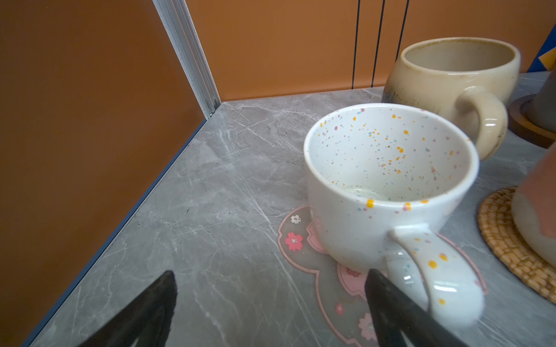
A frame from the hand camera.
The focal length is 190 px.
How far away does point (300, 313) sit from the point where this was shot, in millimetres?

149 mm

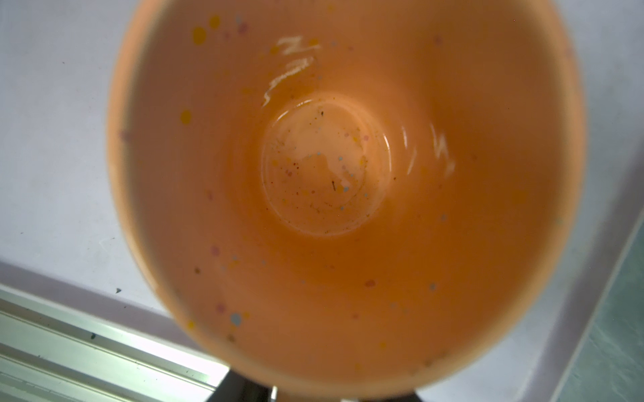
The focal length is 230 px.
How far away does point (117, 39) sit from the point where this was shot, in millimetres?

127 mm

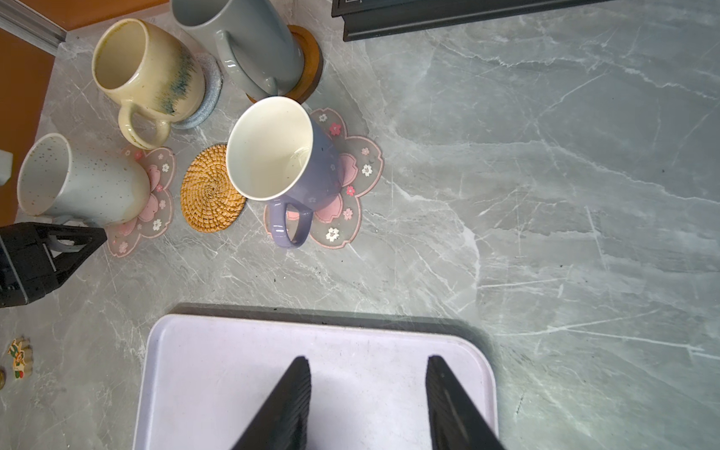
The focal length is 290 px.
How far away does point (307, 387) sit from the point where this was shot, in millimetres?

93 mm

